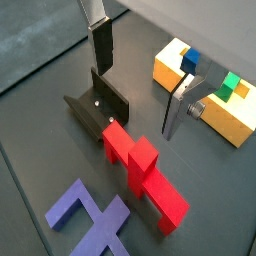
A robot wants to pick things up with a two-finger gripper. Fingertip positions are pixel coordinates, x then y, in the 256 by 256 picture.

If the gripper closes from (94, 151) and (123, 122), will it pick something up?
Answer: No

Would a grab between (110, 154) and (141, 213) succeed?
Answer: No

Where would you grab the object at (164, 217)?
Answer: [[121, 182], [155, 144]]

